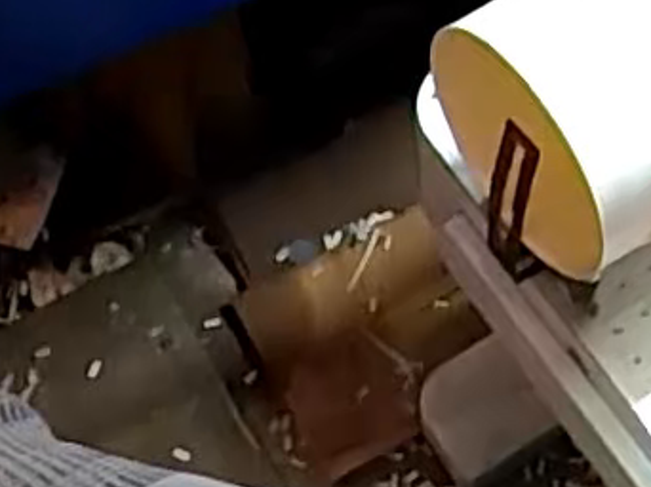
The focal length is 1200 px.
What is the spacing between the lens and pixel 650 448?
76.6 centimetres

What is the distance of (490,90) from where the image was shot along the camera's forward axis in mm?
652

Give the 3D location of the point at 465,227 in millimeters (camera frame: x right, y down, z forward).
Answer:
(101, -12, 862)

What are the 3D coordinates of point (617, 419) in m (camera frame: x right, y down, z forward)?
(0.195, 0.118, 0.787)

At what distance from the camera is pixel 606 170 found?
24.01 inches

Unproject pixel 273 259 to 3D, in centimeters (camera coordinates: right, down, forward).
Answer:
(-6.8, 2.2, 165.4)

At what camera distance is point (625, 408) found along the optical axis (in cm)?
77.4

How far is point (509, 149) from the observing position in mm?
672

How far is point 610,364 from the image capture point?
0.78 metres

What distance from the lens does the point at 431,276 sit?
161.2 centimetres

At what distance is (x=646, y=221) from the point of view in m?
0.64

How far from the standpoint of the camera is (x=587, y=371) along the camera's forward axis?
796 mm

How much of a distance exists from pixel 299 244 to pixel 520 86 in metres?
1.03
